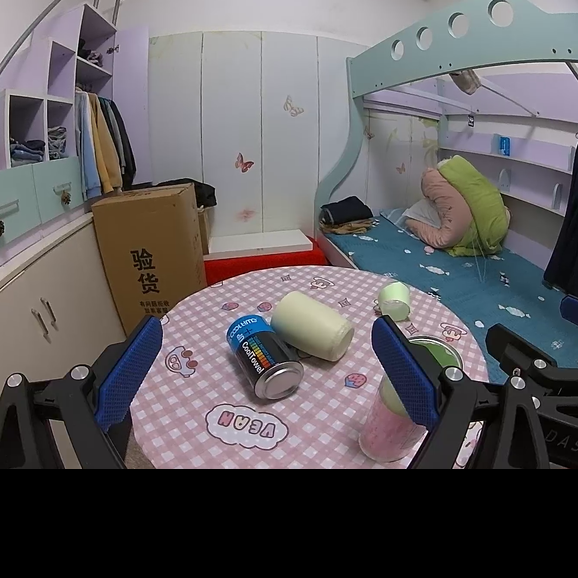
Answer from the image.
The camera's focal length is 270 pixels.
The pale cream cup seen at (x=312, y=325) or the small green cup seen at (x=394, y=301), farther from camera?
the small green cup

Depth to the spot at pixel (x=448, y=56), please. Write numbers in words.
seventy-four centimetres

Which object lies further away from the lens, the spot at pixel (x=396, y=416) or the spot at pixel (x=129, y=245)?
the spot at pixel (x=129, y=245)

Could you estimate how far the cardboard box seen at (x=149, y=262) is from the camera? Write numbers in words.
one hundred four centimetres

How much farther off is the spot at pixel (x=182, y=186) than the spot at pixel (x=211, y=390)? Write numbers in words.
eighty-seven centimetres

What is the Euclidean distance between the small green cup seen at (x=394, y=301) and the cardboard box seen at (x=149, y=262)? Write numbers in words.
one hundred centimetres

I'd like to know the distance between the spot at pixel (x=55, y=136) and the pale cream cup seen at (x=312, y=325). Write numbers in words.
one hundred twenty-nine centimetres

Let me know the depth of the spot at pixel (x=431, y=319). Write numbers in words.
forty-two centimetres

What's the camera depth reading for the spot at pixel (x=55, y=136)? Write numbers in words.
seventy-eight centimetres

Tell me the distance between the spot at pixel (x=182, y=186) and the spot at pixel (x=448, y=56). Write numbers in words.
one hundred thirty-three centimetres

